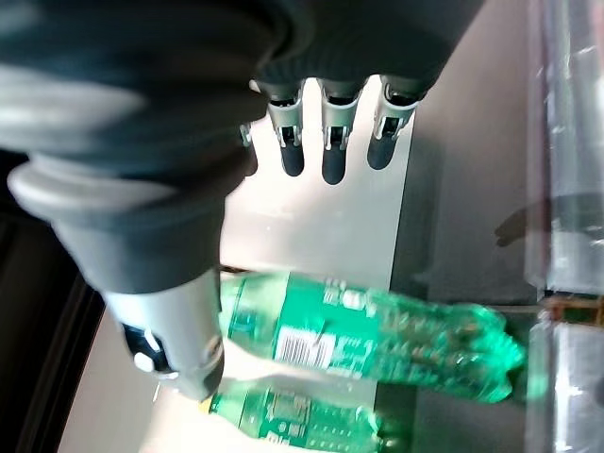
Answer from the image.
Give the 3D distance separating the surface at (x=300, y=409) and the surface at (x=325, y=326).

Roughly 216 mm in a straight line.

Find the depth of the surface at (x=121, y=200).

Roughly 52 mm.

Please report the distance between the lens and the surface at (x=300, y=409).

323 mm.

